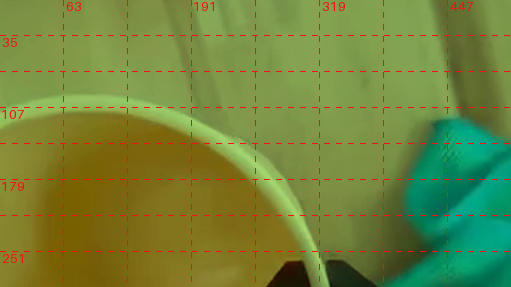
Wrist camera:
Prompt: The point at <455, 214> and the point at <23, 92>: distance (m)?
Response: 0.178 meters

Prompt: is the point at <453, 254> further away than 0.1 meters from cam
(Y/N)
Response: Y

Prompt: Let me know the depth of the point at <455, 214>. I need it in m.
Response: 0.180 meters

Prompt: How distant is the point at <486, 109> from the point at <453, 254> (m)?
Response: 0.056 meters

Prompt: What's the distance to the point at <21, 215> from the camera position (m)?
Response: 0.114 meters

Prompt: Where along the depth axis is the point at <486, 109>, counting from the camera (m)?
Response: 0.192 meters

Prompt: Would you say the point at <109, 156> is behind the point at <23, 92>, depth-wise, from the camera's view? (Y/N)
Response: N

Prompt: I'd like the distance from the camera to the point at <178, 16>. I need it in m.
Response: 0.212 meters

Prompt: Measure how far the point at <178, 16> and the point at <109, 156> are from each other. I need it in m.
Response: 0.104 meters

